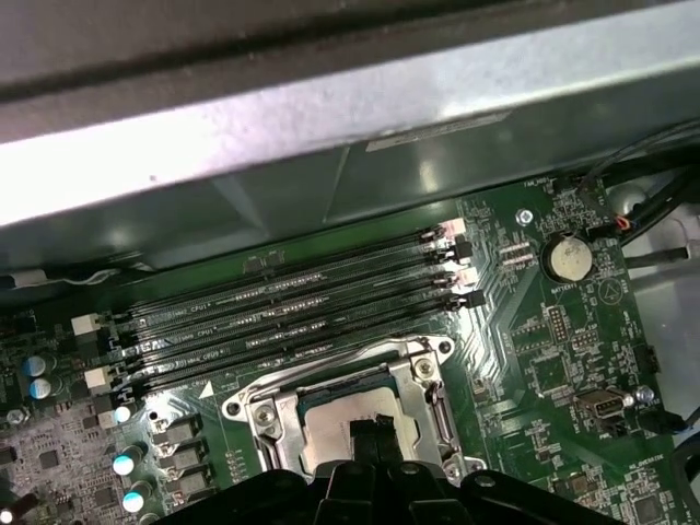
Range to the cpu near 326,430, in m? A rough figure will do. 0.18 m
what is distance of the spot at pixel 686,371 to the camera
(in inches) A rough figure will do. 9 in
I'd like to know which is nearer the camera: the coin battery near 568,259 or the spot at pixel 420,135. the spot at pixel 420,135
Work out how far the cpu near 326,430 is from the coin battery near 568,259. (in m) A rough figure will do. 0.13 m
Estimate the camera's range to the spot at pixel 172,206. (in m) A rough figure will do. 0.10 m
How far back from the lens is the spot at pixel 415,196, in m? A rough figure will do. 0.17 m
